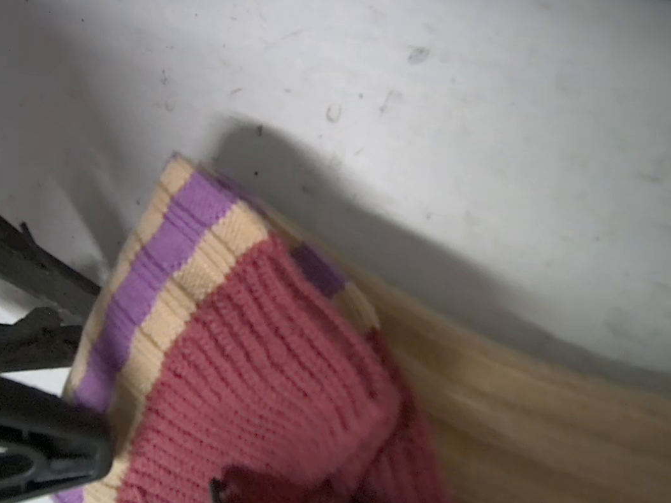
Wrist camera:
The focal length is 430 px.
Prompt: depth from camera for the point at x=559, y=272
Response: About 8.8cm.

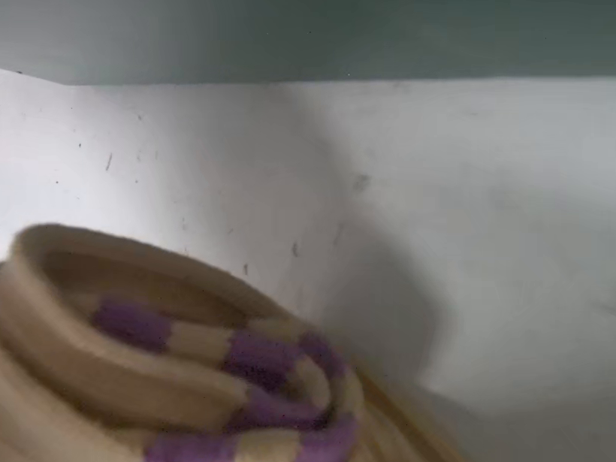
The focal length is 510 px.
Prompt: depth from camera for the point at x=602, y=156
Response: About 7.5cm.

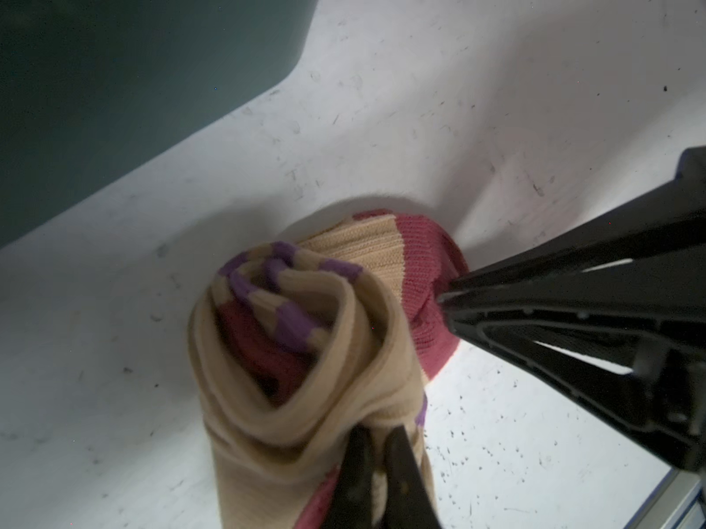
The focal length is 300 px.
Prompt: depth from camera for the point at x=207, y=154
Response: About 10.4cm.

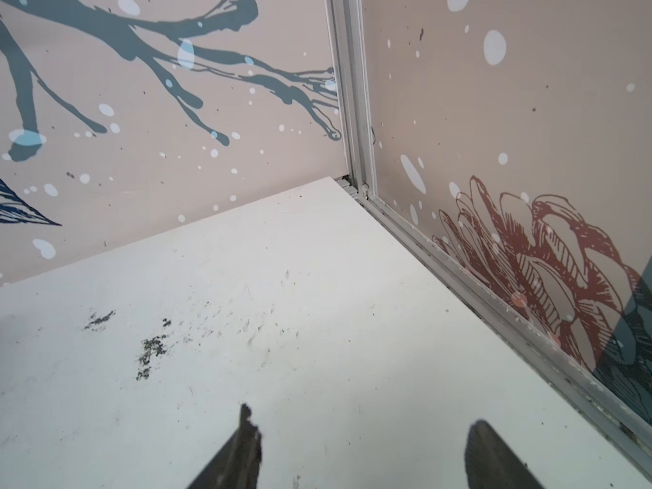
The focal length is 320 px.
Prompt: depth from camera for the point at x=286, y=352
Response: About 30.0cm.

